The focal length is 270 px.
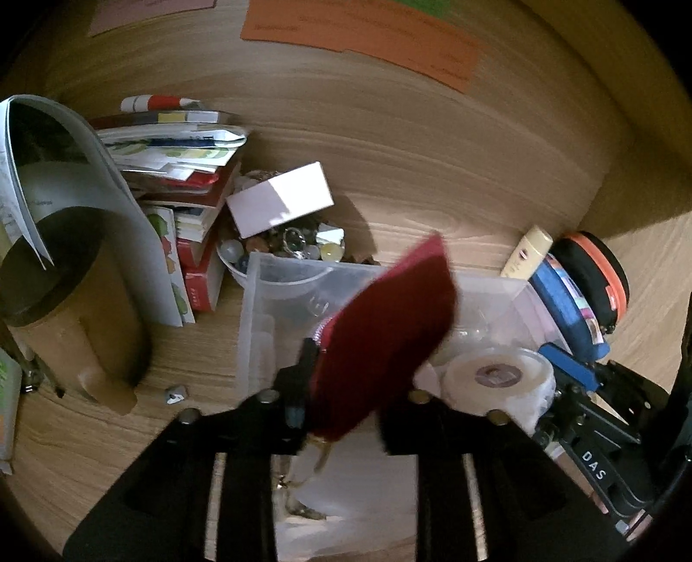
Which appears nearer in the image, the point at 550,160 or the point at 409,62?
the point at 409,62

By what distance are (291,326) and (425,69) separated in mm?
255

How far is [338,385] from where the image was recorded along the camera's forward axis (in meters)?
0.086

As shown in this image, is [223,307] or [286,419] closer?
[286,419]

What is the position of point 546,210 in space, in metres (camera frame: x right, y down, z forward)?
(0.289, -0.102, 0.299)

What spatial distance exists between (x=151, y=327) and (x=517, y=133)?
0.412 m

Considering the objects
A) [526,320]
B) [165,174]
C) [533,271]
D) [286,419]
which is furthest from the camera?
[533,271]

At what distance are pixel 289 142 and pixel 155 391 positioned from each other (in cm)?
23.2

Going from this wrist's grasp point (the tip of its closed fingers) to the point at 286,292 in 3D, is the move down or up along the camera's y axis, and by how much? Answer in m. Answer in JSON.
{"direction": "up", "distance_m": 0.026}

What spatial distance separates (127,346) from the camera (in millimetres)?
125

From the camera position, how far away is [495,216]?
0.299 m

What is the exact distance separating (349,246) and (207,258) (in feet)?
0.537

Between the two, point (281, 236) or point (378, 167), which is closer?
point (281, 236)

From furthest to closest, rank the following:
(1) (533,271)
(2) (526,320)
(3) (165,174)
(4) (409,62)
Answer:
(1) (533,271) > (2) (526,320) > (4) (409,62) > (3) (165,174)

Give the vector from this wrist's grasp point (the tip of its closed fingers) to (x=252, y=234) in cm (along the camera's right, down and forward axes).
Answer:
(-6.9, -6.9, 5.3)

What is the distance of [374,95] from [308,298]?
18.2cm

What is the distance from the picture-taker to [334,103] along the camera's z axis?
0.630 feet

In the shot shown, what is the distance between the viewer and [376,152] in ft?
0.754

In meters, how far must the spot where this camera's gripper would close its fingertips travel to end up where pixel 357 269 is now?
0.066

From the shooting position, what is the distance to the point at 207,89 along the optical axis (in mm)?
159

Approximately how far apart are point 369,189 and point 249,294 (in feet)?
0.570

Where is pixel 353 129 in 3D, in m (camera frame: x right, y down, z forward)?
(0.005, -0.136, 0.211)

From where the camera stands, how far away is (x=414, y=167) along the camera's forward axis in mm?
245

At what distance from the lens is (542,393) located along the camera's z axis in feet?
0.316

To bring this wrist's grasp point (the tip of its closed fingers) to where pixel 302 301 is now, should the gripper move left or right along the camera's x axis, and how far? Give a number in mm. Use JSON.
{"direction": "left", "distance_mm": 33}

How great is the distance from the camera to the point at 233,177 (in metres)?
0.178

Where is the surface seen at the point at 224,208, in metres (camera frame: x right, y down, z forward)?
(-0.093, -0.055, 0.181)
